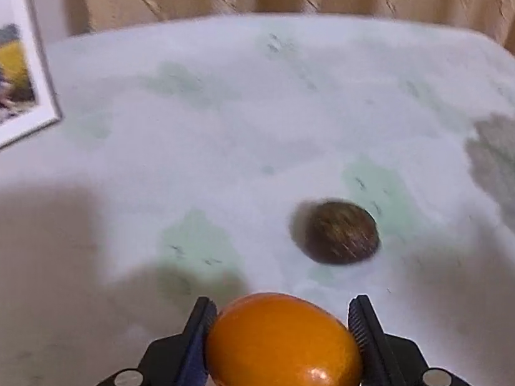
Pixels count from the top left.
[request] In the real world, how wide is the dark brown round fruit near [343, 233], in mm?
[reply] 39 mm
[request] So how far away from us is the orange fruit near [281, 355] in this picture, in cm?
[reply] 8.9 cm
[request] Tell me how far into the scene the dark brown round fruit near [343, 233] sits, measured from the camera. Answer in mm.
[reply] 196 mm
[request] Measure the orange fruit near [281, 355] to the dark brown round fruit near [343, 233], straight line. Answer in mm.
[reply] 114 mm
